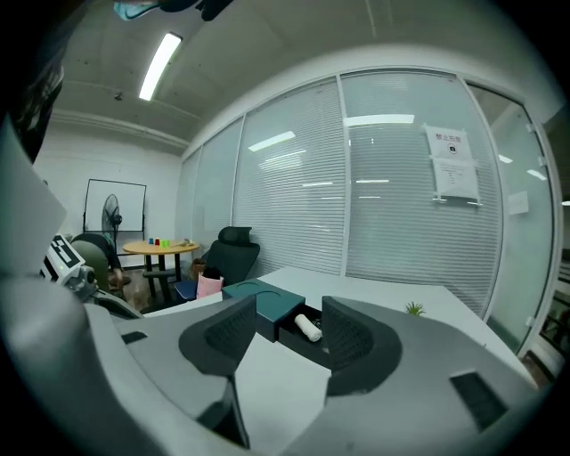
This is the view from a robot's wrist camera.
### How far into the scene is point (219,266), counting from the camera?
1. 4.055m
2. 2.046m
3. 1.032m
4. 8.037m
3.

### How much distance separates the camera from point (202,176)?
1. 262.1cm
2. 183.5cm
2.

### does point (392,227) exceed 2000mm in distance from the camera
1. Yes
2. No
2.

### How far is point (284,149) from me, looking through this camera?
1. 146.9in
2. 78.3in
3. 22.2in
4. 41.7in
4.

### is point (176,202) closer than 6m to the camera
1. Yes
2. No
1.

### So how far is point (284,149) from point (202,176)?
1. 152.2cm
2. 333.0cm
1.

